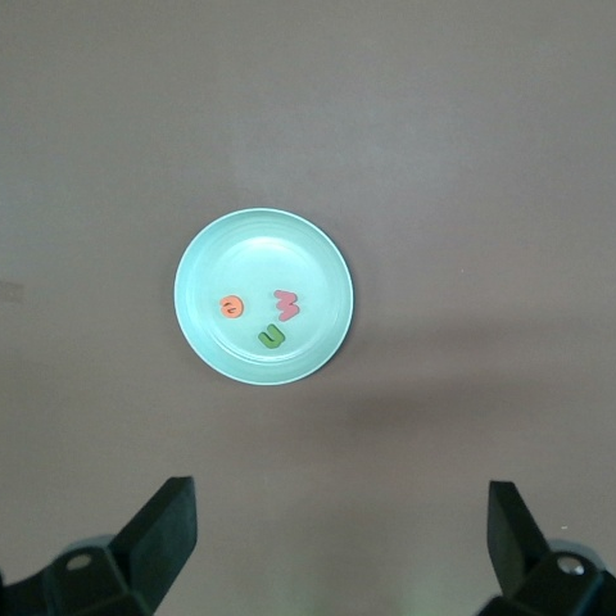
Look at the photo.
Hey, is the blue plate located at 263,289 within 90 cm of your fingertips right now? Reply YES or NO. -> YES
